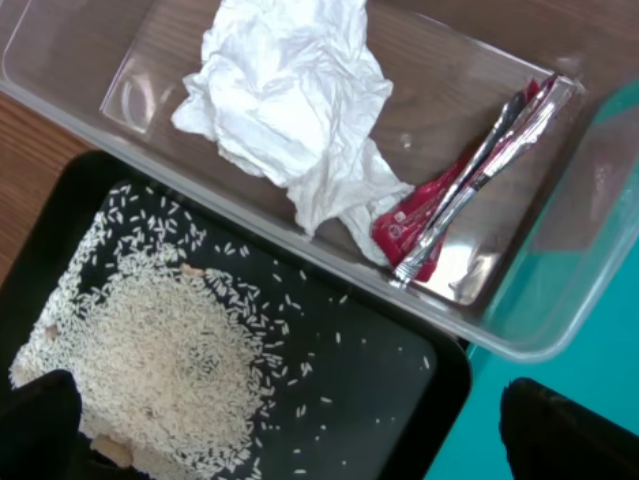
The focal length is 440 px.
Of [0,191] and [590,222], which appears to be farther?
[0,191]

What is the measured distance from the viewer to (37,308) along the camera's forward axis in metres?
0.294

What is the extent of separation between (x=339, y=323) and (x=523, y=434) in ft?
0.654

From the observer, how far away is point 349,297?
287mm

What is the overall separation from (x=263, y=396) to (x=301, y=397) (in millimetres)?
25

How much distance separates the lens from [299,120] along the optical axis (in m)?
0.264

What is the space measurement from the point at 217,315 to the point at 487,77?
235 mm

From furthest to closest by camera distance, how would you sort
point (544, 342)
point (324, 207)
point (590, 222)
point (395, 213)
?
point (395, 213) → point (324, 207) → point (590, 222) → point (544, 342)

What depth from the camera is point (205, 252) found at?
29.5cm

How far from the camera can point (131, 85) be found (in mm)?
306

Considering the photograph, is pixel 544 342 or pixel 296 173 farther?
pixel 296 173

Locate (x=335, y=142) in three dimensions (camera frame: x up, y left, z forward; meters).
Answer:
(0.056, -0.009, 0.256)

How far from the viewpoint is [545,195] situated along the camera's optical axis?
11.20 inches

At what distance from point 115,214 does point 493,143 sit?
246 millimetres

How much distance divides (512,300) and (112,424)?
26.8 centimetres

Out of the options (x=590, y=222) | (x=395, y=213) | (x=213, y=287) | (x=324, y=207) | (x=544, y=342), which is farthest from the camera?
(x=213, y=287)

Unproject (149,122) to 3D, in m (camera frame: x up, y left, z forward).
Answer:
(0.083, 0.121, 0.305)

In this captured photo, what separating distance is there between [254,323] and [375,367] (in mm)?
83

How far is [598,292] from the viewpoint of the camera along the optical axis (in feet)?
0.602

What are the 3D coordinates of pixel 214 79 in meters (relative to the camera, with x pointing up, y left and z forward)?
(0.099, 0.065, 0.271)

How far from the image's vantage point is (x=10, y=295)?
27.0 cm

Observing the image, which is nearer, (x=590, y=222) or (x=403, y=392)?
(x=590, y=222)

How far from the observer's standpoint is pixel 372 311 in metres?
0.286
